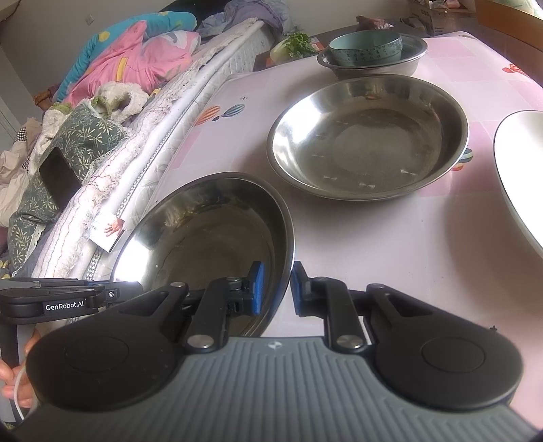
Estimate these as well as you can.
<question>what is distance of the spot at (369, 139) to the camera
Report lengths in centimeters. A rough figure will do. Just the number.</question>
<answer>24</answer>
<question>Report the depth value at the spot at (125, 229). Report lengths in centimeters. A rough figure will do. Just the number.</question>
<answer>38</answer>
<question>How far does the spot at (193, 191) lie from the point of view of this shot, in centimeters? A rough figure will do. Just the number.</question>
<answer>22</answer>
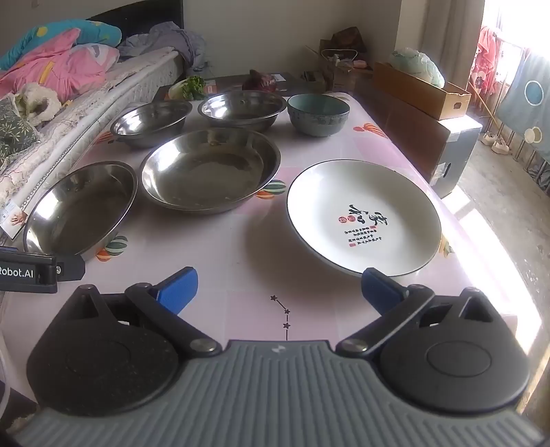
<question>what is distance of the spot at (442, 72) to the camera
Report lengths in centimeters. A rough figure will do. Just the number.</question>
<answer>113</answer>
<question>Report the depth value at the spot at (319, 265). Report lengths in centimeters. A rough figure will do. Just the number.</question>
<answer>26</answer>
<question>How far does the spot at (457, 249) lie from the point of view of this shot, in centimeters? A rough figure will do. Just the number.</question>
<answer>27</answer>
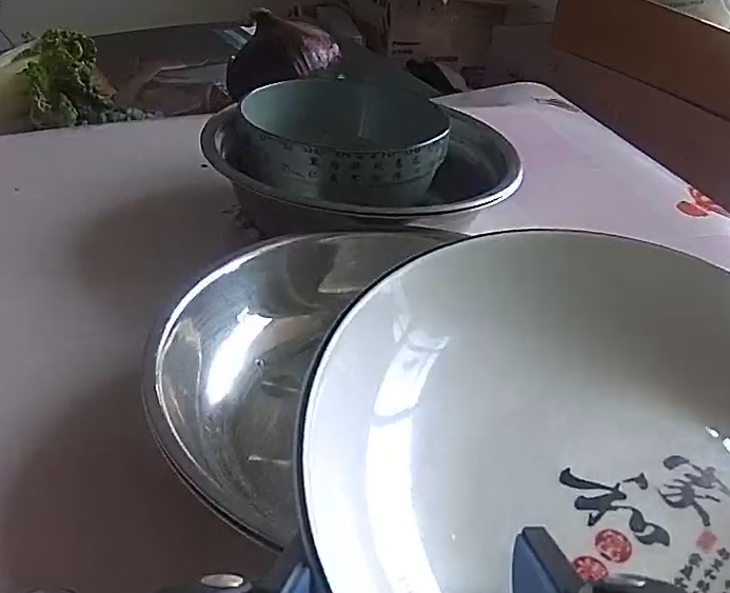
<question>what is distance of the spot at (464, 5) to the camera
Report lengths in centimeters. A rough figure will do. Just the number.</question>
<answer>163</answer>
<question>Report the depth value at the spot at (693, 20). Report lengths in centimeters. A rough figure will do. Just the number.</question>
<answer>96</answer>
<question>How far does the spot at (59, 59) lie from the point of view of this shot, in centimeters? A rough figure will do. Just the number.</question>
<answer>58</answer>
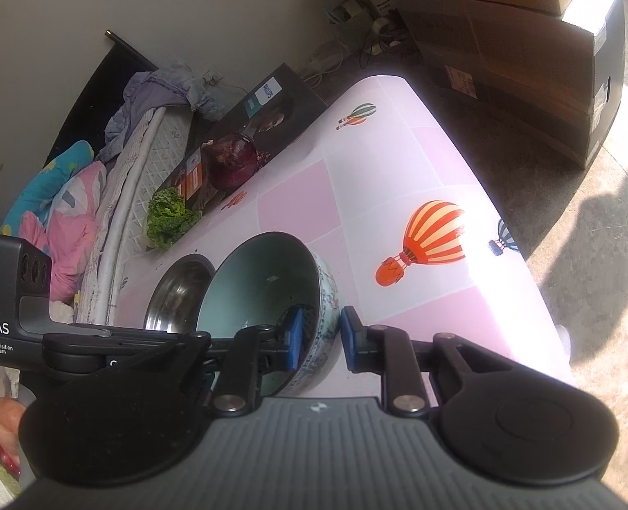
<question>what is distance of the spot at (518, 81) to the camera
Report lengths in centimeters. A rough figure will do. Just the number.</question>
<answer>50</answer>
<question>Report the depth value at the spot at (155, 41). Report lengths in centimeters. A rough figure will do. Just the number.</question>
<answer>116</answer>
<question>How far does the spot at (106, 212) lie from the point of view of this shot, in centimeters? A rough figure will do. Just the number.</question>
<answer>76</answer>
